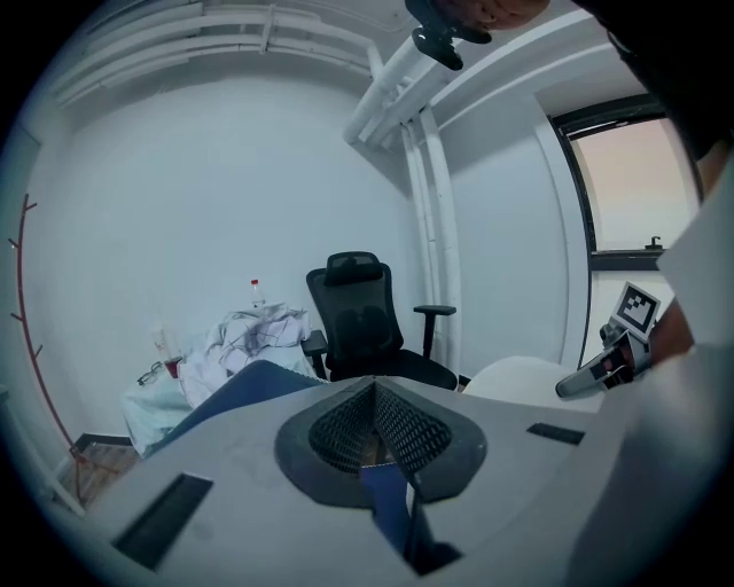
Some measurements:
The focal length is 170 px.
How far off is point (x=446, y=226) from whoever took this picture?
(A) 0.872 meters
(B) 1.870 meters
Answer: (A) 0.872 meters
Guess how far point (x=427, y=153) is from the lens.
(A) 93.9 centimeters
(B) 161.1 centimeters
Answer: (A) 93.9 centimeters
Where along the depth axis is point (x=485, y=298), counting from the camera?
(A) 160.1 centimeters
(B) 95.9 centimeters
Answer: (B) 95.9 centimeters
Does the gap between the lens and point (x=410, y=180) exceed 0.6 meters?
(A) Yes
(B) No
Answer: (A) Yes
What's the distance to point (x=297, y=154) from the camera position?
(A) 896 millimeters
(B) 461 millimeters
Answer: (A) 896 millimeters
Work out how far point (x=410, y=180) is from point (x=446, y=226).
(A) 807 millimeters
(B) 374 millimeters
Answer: (A) 807 millimeters
